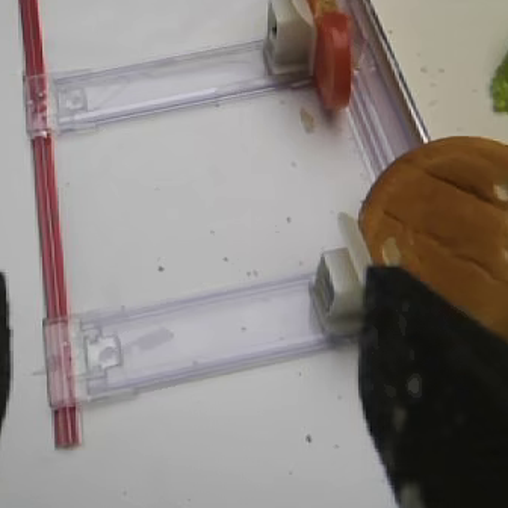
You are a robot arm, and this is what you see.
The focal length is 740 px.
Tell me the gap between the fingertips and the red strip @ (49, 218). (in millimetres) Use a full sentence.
The red strip @ (49, 218) is located 252 millimetres from the end effector's fingertips.
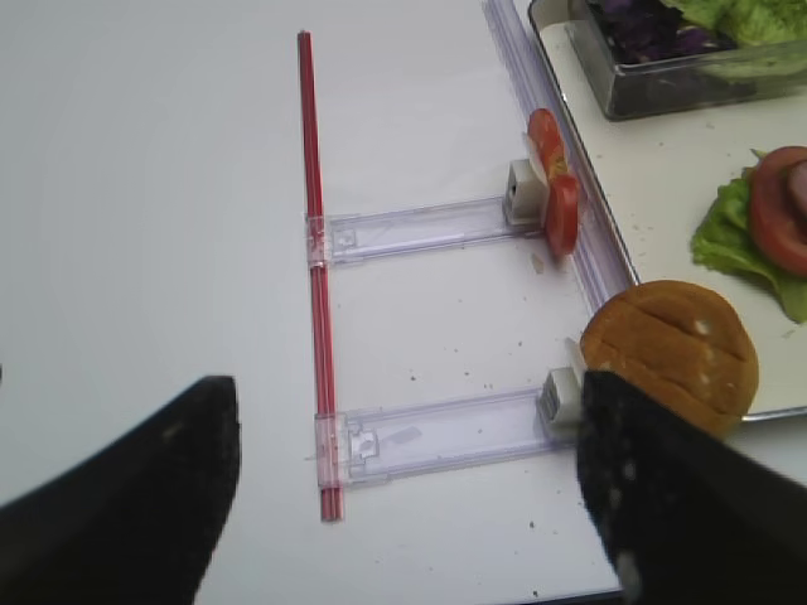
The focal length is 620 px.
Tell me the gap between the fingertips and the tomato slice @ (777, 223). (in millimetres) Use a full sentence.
The tomato slice @ (777, 223) is located 311 millimetres from the end effector's fingertips.
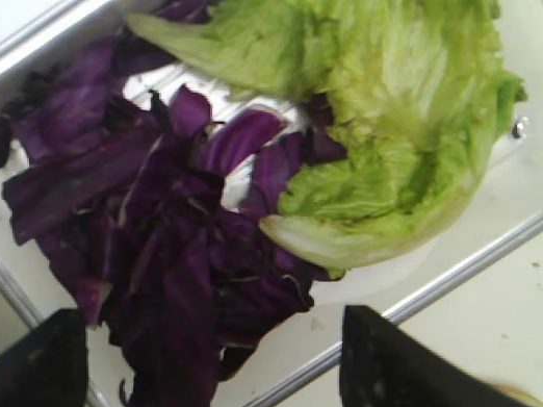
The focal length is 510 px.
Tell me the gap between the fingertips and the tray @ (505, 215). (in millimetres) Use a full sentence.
The tray @ (505, 215) is located 153 millimetres from the end effector's fingertips.
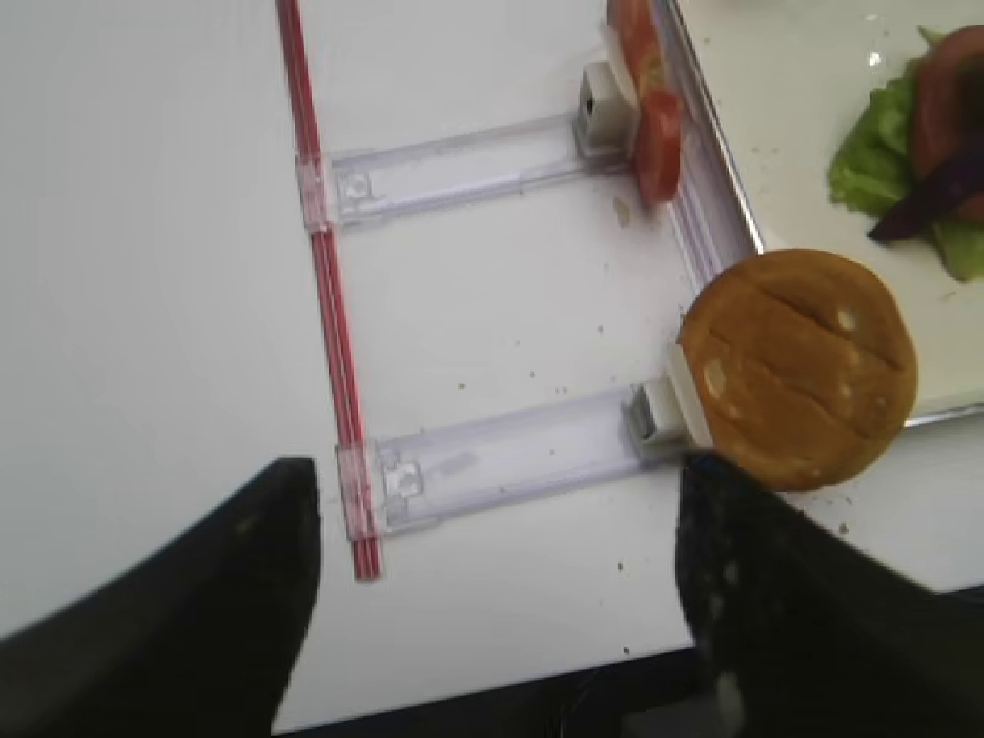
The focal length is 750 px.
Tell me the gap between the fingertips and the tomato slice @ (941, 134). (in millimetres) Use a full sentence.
The tomato slice @ (941, 134) is located 283 millimetres from the end effector's fingertips.
